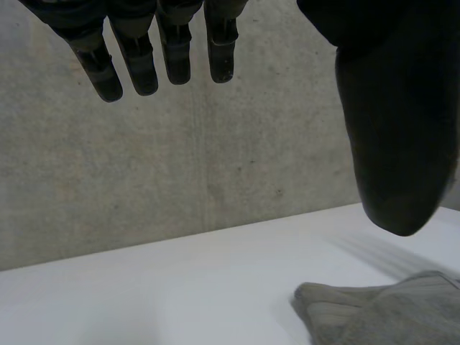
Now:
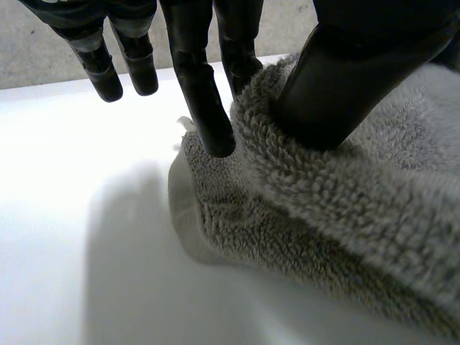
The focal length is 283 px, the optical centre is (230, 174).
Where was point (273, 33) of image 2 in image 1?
[315, 193]
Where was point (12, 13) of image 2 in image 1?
[104, 194]
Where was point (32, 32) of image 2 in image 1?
[116, 207]
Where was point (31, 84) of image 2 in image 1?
[104, 250]
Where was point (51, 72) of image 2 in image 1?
[123, 239]
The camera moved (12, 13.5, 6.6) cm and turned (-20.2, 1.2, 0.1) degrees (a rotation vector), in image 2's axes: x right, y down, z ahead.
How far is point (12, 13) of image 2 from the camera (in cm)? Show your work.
Same point in image 1: (104, 194)
Lens distortion: small
Corrected for the turn = (104, 194) rotated by (20.2, -1.2, -0.1) degrees = (92, 92)
Parallax in x = 92 - 12 = 80 px
Pixels from centre = 92 - 230 = -138 px
Depth = (focal length · move right - pixels from centre · move ahead) / parallax = (283 · 12 - (-138) · 6.6) / 80 = (3396 - (-910.8)) / 80 = 4306.8 / 80 = 53.8 cm
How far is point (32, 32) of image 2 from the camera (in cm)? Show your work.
Same point in image 1: (116, 207)
Lens distortion: small
Corrected for the turn = (116, 207) rotated by (20.2, -1.2, -0.1) degrees = (106, 106)
Parallax in x = 106 - 32 = 74 px
Pixels from centre = 106 - 230 = -124 px
Depth = (focal length · move right - pixels from centre · move ahead) / parallax = (283 · 12 - (-124) · 6.6) / 74 = (3396 - (-818.4)) / 74 = 4214.4 / 74 = 57.0 cm
